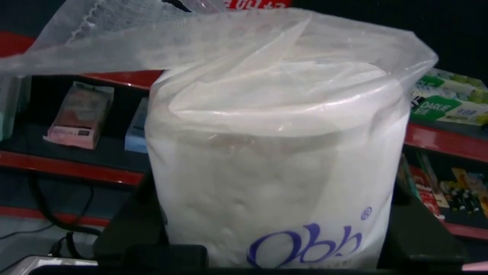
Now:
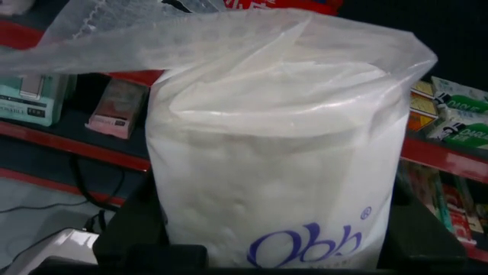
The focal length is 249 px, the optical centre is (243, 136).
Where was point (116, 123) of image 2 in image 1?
[79, 133]
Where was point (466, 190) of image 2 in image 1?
[430, 169]
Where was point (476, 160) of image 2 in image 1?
[437, 132]
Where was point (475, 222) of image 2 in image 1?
[441, 198]
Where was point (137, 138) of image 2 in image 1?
[104, 148]
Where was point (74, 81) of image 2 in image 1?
[27, 91]
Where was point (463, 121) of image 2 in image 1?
[422, 94]
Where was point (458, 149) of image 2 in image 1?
[421, 122]
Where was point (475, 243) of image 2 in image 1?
[443, 217]
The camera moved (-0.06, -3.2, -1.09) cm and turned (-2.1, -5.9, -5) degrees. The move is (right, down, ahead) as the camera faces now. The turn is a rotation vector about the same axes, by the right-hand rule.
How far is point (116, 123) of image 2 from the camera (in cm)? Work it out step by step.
In image 1: (79, 133)
Lens distortion: small
Without the rotation = (79, 133) rotated by (2.1, 5.9, 5) degrees = (114, 112)
Shift in y = 112 - 123 = -11 px
Pixels from centre = 112 - 136 = -24 px
Depth = (focal length · move down - pixels from centre · move ahead) / shift = (249 · (-3.2) - (-24) · (-1.09)) / (-11) = (-796.8 - 26.16) / (-11) = -822.96 / (-11) = 74.8 cm
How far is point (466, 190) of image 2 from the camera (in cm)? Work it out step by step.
In image 1: (430, 169)
Lens distortion: small
Without the rotation = (430, 169) rotated by (2.1, 5.9, 5) degrees = (469, 181)
Shift in y = 181 - 190 = -9 px, too small to triangulate
Depth ≈ 90.5 cm
